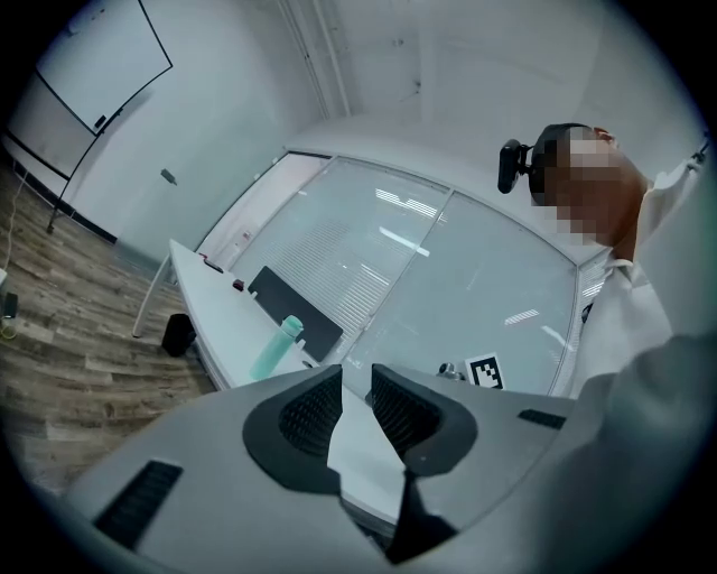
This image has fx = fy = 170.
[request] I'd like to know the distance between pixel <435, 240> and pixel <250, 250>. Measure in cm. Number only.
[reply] 154.7
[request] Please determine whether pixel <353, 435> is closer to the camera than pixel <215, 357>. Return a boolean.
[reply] False
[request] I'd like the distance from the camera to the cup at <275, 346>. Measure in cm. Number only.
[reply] 46.8
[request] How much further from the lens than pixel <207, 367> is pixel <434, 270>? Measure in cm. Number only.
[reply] 62.6
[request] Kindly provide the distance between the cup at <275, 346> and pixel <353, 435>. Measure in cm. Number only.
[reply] 42.6
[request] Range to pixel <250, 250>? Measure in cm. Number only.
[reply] 138.5
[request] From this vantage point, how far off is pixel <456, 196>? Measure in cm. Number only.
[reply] 119.7
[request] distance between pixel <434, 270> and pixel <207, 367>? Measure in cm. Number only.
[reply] 120.5
